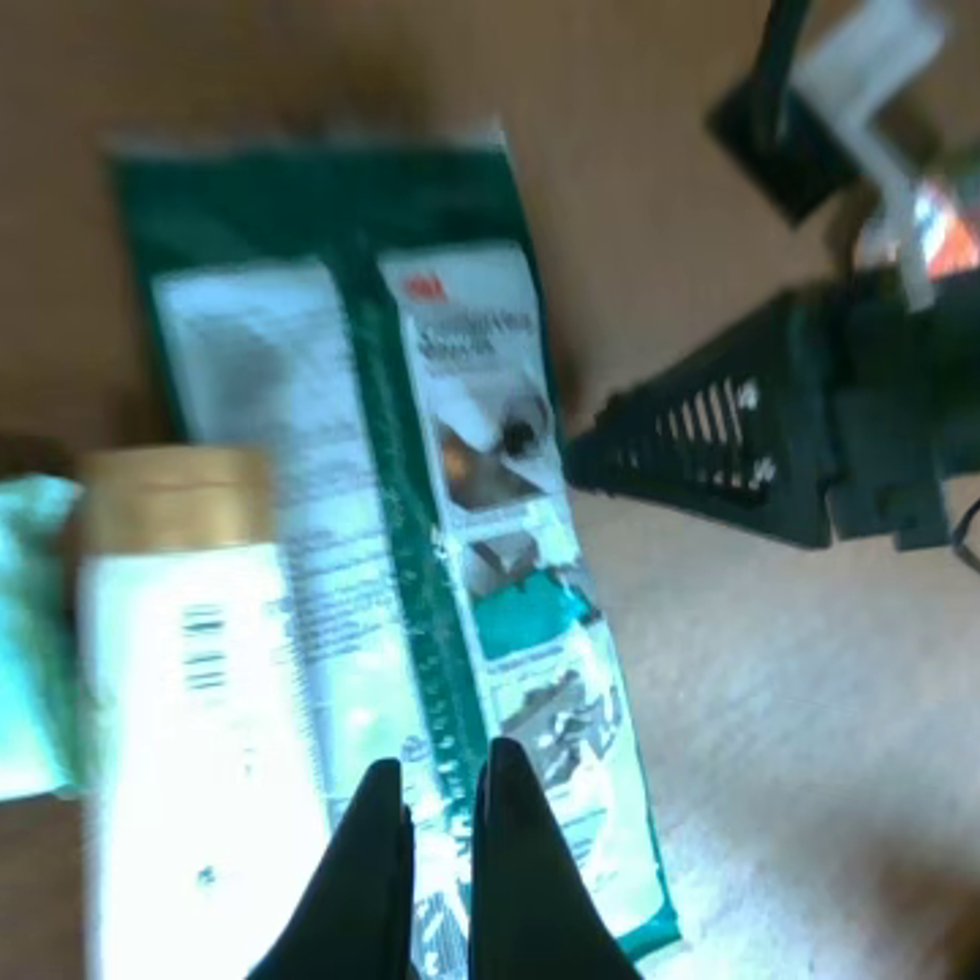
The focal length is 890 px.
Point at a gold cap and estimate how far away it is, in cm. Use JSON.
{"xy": [178, 499], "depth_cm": 21.9}
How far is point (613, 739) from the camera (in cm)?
30.9
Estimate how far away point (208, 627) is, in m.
0.219
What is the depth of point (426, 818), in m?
0.274
